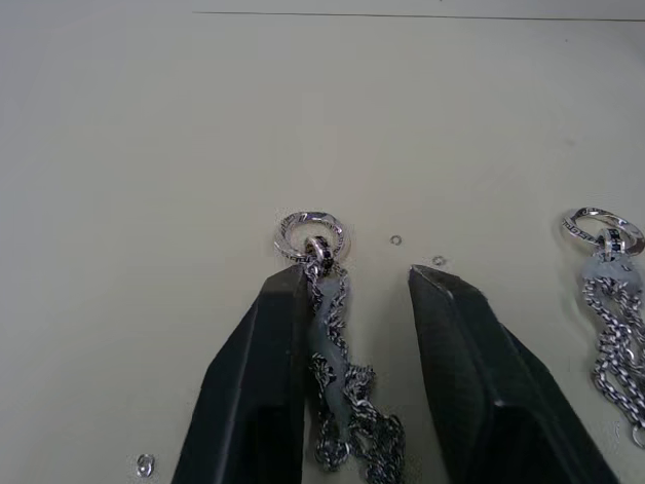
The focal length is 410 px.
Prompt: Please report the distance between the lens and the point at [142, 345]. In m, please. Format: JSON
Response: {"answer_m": 0.093}

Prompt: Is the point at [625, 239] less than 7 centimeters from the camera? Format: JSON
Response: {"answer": false}

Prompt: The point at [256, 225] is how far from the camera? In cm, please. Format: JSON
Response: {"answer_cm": 11.6}

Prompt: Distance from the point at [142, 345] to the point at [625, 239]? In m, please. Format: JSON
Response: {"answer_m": 0.127}

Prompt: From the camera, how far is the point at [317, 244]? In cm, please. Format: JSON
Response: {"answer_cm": 10.8}

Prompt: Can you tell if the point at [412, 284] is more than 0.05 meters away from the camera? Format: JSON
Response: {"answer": true}

